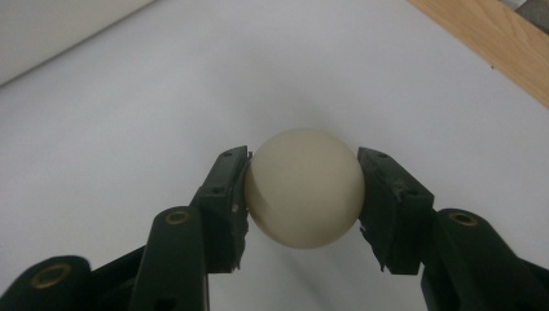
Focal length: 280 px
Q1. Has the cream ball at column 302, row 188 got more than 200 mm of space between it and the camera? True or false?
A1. false

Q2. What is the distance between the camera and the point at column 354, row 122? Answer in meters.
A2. 0.201 m

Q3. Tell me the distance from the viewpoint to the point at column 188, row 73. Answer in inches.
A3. 8.1 in

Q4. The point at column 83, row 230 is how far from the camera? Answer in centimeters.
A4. 16.7 cm

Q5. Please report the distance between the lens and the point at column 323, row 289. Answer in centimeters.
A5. 16.5 cm

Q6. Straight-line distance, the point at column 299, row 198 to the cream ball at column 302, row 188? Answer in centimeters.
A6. 0.3 cm

